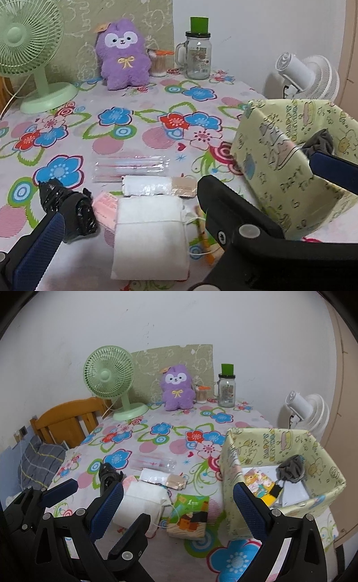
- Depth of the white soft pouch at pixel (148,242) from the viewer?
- Depth: 0.176 metres.
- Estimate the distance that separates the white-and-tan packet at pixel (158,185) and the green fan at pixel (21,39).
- Estimated: 0.393 metres.
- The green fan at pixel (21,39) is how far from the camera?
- 0.298 metres.
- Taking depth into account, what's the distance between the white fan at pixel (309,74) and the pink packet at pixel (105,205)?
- Just about 0.844 metres.
